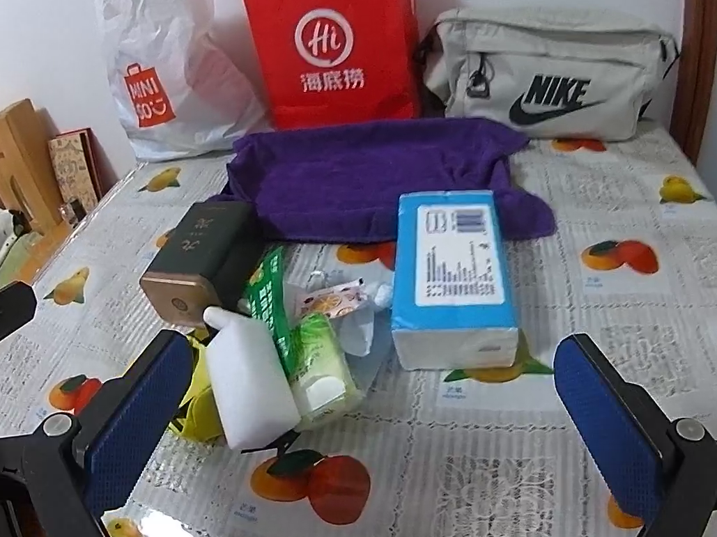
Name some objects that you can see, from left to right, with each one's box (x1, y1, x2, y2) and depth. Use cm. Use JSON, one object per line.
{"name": "dark green box", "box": [140, 201, 264, 326], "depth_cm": 36.1}
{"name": "white plastic bottle", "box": [203, 306, 300, 450], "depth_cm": 23.9}
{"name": "purple towel", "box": [217, 118, 555, 243], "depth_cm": 53.4}
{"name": "green snack packet", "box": [245, 247, 300, 381], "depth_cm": 33.9}
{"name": "light green packet", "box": [246, 247, 364, 428], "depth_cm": 26.2}
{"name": "blue and white box", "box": [392, 191, 519, 370], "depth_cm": 29.1}
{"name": "beige Nike bag", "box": [424, 8, 677, 141], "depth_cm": 52.5}

